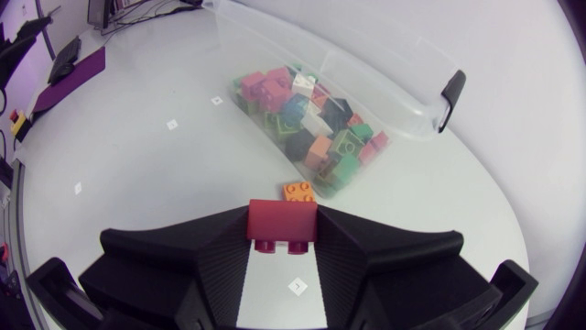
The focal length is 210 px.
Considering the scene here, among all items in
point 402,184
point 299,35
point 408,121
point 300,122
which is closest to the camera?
point 408,121

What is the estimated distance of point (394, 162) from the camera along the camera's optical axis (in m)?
0.292

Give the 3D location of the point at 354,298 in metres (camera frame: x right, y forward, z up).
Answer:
(0.019, 0.045, -0.039)

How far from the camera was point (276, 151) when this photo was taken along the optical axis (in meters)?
0.280

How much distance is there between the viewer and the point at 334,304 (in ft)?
0.197

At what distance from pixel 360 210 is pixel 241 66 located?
0.230 meters

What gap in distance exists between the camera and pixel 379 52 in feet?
0.785

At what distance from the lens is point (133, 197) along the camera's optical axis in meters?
0.214

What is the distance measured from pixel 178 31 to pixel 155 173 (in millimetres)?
506

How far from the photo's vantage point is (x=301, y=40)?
0.389 ft

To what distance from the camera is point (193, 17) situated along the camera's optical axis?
1.889 feet

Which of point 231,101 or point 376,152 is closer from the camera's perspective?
point 376,152

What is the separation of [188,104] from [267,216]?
0.296 m

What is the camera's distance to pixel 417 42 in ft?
0.624

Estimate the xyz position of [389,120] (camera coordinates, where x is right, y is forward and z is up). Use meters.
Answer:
(0.053, 0.095, 0.017)

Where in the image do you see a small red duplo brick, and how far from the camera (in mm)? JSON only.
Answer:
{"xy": [283, 221], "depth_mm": 90}

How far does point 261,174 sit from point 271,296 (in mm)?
145

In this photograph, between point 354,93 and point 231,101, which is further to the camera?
point 231,101
